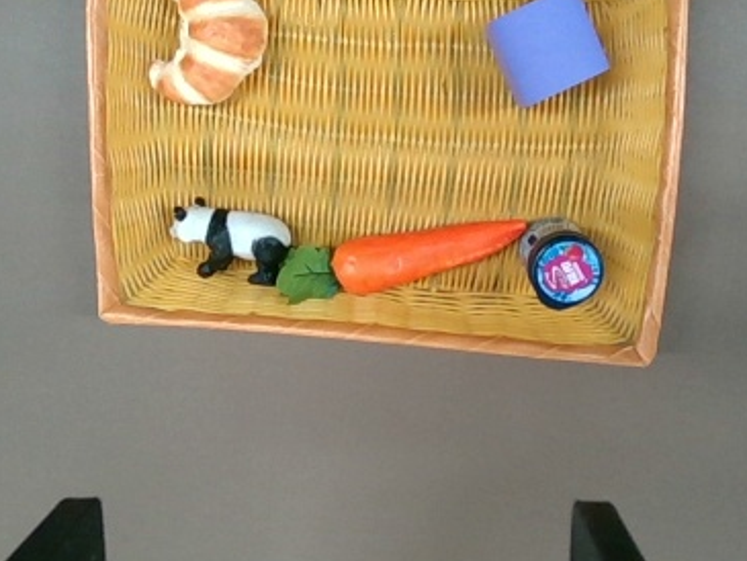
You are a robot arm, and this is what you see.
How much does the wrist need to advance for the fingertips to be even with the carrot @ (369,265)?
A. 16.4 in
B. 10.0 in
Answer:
A
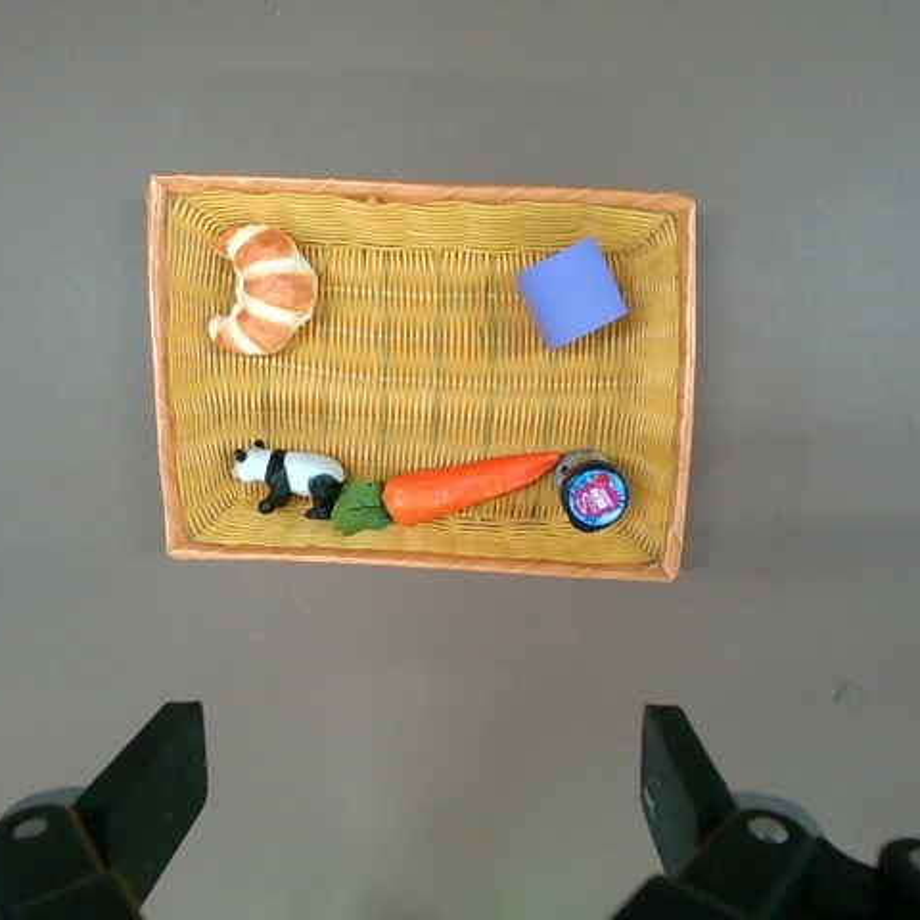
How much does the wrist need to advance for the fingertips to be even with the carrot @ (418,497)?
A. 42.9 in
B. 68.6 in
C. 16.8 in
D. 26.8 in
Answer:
C
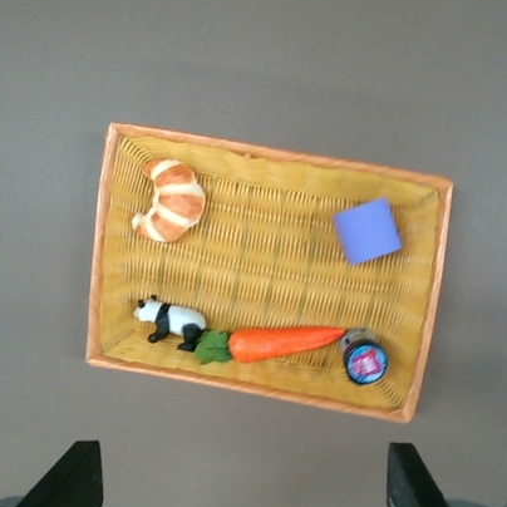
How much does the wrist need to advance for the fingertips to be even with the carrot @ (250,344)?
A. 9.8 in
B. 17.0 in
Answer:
B
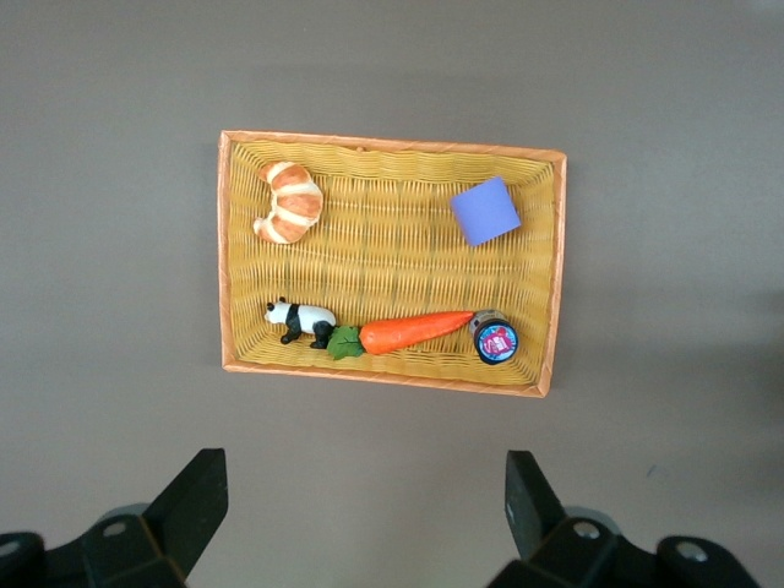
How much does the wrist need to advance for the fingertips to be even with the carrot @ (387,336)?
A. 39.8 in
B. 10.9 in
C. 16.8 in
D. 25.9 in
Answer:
C
